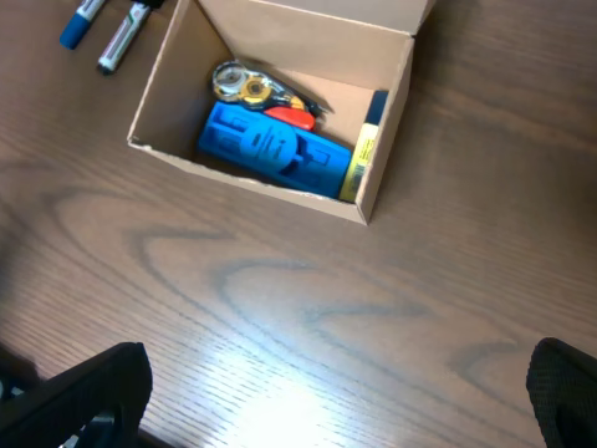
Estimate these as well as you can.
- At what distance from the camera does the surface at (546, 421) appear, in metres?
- approx. 0.082 m
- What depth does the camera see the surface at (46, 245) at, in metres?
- approx. 0.446 m
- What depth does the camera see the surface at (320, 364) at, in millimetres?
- approx. 367 mm
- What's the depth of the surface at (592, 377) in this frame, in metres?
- approx. 0.069 m
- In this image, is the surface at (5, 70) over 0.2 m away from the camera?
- yes
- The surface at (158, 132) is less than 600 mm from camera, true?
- yes
